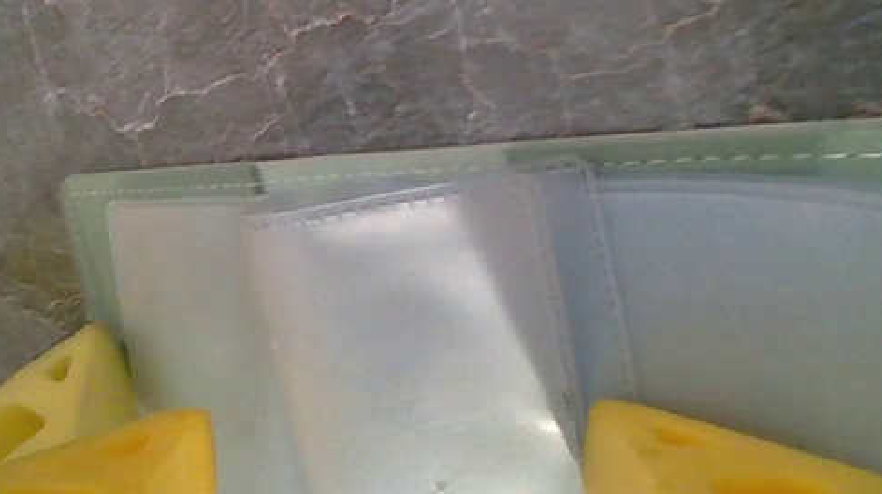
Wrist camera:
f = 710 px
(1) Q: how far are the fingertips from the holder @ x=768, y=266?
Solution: About 5.0 centimetres.
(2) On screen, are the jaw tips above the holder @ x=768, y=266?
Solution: No.
